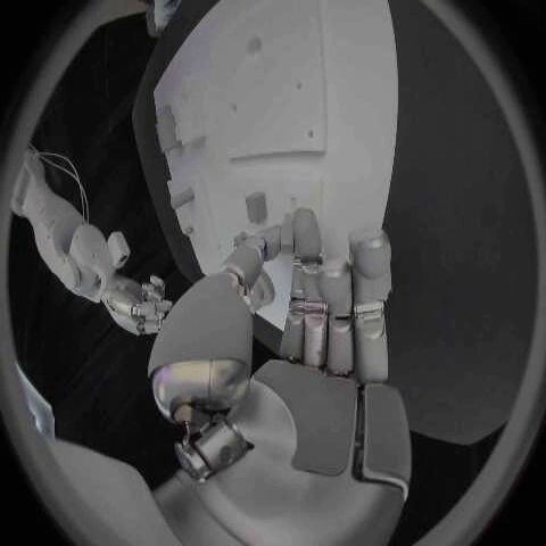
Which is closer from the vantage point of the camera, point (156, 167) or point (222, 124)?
point (222, 124)

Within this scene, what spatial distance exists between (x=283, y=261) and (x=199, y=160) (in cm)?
17.0

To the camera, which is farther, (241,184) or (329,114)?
(241,184)

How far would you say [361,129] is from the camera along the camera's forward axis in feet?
0.272

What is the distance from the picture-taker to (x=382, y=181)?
3.62 inches

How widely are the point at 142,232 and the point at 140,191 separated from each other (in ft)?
0.709

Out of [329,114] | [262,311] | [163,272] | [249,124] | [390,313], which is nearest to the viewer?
[329,114]

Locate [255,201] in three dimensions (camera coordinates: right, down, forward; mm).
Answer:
(-17, -54, 137)

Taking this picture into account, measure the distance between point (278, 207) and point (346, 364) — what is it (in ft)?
0.401

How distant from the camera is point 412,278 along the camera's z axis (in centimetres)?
11.1

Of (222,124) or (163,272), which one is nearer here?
(222,124)

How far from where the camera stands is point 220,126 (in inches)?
5.59

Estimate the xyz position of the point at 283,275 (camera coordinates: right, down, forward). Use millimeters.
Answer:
(12, 2, 200)

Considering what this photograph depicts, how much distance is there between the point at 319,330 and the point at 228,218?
0.178 meters

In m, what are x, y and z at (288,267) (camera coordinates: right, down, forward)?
(0.017, -0.006, 0.189)

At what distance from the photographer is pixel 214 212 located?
0.728 ft

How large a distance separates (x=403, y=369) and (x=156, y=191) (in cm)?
63.1

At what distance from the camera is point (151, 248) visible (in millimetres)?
896

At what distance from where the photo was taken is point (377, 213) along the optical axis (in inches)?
4.16

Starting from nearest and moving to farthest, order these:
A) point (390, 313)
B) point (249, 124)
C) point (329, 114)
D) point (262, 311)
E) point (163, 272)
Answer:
point (329, 114)
point (249, 124)
point (390, 313)
point (262, 311)
point (163, 272)

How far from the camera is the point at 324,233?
5.60 inches

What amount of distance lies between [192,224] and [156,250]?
0.974 m

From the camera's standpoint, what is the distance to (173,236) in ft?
1.382
